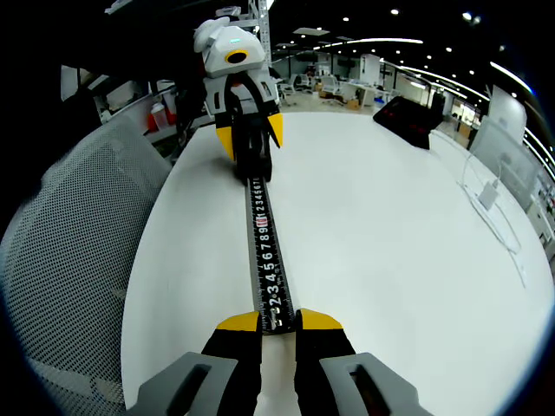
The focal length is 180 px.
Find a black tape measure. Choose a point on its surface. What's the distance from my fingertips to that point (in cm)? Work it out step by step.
Where the fingertips would meet: pixel (284, 302), depth ≈ 12.5 cm
Black tape measure: pixel (276, 309), depth ≈ 11.8 cm
Forward = object depth - fingertip depth = 11.8 - 12.5 = -0.7 cm
Right of the fingertips ≈ -0.6 cm
Down from the fingertips ≈ 0.2 cm
Straight-line distance = √(forward² + right² + down²) = √((-0.7)² + (-0.6)² + 0.2²) = 0.9 cm
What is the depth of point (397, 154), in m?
0.31
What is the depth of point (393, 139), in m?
0.37
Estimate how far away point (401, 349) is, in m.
0.09
